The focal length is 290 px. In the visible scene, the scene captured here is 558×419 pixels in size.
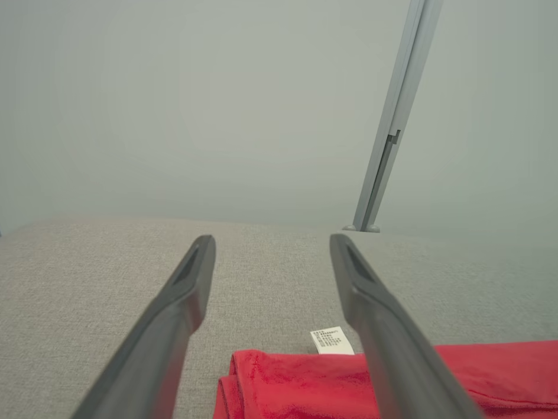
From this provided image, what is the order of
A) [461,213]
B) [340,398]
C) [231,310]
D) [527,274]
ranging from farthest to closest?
1. [461,213]
2. [527,274]
3. [231,310]
4. [340,398]

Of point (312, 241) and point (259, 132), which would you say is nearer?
point (312, 241)

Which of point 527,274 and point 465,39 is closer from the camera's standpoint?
point 527,274

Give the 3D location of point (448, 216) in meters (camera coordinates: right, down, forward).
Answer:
(0.484, 0.021, 0.813)

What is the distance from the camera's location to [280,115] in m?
0.68

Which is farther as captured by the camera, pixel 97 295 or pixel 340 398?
pixel 97 295

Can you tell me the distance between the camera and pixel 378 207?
793 millimetres

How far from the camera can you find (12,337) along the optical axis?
223 millimetres

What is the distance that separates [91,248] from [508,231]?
1040mm

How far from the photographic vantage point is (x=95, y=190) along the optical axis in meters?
0.70

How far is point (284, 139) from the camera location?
697mm

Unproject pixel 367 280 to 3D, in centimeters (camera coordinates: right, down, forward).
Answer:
(2.5, 2.0, 8.1)

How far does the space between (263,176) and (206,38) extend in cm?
31.9

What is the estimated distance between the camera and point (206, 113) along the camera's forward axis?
0.66 m

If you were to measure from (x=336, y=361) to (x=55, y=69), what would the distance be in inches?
30.12

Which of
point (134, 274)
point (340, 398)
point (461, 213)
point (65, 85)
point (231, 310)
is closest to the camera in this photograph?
point (340, 398)

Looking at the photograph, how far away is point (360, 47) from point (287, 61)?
0.16 m

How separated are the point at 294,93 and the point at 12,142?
0.66m

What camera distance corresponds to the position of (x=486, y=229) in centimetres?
83.5

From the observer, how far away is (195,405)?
0.628ft

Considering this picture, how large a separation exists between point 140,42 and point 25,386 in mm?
633

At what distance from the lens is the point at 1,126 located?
630 mm

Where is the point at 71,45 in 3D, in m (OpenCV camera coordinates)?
(-0.426, -0.337, 0.587)
